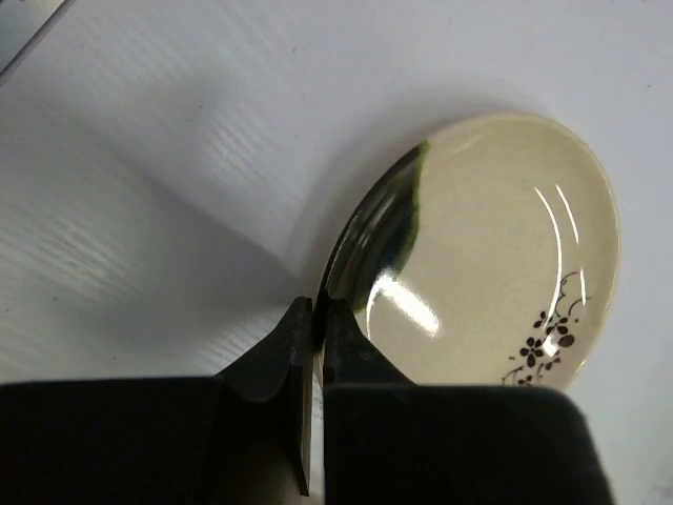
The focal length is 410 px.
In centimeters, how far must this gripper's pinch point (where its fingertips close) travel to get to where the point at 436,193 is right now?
6.0

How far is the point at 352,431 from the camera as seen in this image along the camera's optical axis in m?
0.031

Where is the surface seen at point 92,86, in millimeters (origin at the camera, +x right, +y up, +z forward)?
(-69, 48, 114)

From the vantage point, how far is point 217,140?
5.07 inches

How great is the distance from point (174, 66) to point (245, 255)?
61 millimetres

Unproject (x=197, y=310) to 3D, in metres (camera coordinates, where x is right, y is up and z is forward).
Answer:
(-0.049, -0.018, 0.141)

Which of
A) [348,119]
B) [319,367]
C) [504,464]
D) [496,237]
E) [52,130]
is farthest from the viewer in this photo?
[496,237]

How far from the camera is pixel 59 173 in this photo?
116 mm

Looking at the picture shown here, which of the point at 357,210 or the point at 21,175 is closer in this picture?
the point at 21,175

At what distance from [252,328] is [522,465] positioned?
0.129m

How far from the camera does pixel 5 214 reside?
115 mm

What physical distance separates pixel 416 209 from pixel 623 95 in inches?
4.62

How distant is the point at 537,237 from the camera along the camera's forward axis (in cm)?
18.0

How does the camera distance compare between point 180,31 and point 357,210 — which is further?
point 357,210

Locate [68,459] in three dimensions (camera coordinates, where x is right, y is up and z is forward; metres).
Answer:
(-0.020, -0.015, 0.030)

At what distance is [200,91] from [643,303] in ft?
0.834

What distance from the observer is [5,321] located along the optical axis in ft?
0.398

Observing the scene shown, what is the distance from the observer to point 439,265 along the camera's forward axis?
166mm

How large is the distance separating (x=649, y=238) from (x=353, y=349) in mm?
209

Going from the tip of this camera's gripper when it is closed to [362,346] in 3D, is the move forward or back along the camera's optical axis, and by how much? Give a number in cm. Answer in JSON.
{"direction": "back", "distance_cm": 5.3}

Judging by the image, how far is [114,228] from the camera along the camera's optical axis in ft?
0.410

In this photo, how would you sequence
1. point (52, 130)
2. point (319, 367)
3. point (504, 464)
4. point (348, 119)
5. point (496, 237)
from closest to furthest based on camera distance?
point (504, 464), point (319, 367), point (52, 130), point (348, 119), point (496, 237)

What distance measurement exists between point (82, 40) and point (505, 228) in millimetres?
160

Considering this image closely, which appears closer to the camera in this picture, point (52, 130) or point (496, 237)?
point (52, 130)

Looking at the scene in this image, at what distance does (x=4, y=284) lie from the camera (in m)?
0.119

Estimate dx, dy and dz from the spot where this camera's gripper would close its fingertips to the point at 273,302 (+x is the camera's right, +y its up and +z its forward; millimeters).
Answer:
(-18, 0, 1)

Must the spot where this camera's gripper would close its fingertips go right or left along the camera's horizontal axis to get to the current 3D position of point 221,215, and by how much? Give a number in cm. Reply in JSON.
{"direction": "left", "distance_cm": 3.3}
